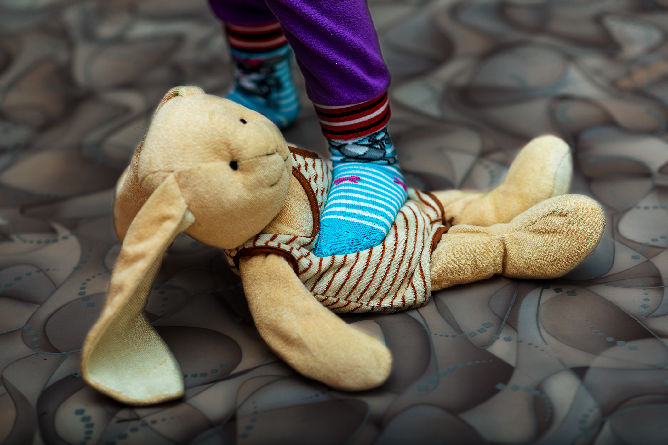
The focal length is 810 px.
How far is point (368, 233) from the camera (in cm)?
59.3
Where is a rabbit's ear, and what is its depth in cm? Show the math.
Location: (123, 316)
Edges: (121, 400), (169, 174)
Size in the image = √((169 − 121)² + (400 − 174)²) = 231 px
Actual size ≈ 15.4 cm
Distance from the camera = focal length × actual size / size in the image = 810 × 15.4 / 231 = 54.0 cm
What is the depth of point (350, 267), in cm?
58.3
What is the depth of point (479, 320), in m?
0.589
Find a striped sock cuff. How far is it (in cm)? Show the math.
Location: (354, 118)
Edges: (320, 125), (389, 111)
Size in the image = √((389 − 320)² + (125 − 111)²) = 70 px
Actual size ≈ 5.6 cm
Distance from the camera = focal length × actual size / size in the image = 810 × 5.6 / 70 = 64.8 cm
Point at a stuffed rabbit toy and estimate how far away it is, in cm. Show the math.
Location: (277, 243)
Edges: (117, 263), (602, 227)
Size in the image = √((602 − 117)² + (263 − 227)²) = 486 px
Actual size ≈ 33.9 cm
Distance from the camera = focal length × actual size / size in the image = 810 × 33.9 / 486 = 56.5 cm
